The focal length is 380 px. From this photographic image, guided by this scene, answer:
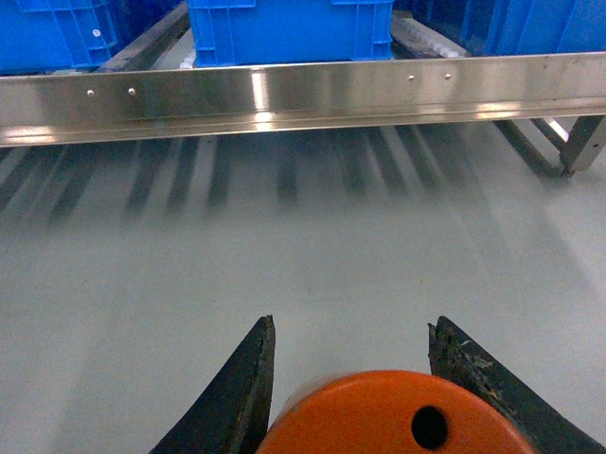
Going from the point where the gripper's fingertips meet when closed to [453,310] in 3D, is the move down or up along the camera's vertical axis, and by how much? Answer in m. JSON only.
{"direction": "down", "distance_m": 0.115}

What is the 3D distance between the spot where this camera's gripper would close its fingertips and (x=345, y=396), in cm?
3.9

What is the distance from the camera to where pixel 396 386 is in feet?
0.21

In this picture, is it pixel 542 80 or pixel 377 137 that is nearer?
pixel 542 80

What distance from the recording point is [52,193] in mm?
931

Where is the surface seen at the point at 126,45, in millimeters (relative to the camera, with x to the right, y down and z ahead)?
(-319, -335, 656)

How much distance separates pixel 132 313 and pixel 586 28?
0.92m

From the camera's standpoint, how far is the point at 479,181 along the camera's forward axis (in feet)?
3.13

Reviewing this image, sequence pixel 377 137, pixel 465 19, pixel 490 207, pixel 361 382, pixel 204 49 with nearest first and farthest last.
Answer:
pixel 361 382 < pixel 204 49 < pixel 465 19 < pixel 490 207 < pixel 377 137

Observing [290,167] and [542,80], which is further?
[290,167]

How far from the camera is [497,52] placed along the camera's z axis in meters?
0.62

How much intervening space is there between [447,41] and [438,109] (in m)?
0.24

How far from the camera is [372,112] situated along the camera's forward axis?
612 millimetres

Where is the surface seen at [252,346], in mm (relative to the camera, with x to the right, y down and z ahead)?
(-13, 26, 88)

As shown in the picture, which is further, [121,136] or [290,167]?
[290,167]

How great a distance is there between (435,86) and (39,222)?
88.1 centimetres

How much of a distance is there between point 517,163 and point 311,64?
0.72m

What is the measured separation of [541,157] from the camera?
1031 mm

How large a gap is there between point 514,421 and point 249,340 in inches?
2.32

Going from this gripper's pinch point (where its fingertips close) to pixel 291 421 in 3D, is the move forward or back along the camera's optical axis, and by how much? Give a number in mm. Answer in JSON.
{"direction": "back", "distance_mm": 40}

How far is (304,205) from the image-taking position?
0.89m

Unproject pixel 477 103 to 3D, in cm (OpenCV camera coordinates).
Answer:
(28.1, -22.2, 62.5)

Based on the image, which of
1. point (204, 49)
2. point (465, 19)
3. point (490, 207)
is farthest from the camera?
point (490, 207)

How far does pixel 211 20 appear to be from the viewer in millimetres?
557

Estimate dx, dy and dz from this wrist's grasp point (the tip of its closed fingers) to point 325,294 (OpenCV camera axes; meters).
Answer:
(0.022, 0.089, 0.625)

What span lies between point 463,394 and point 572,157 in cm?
113.1

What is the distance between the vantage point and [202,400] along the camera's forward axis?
3.06 inches
